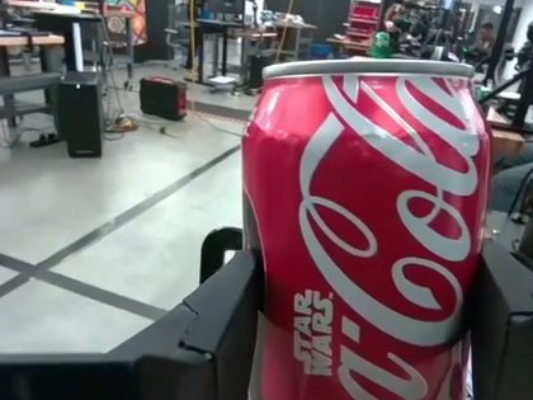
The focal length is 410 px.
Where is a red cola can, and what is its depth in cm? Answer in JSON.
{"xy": [367, 161], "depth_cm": 8.1}
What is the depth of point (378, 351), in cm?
8.9
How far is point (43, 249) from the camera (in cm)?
208.3
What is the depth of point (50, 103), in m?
3.56
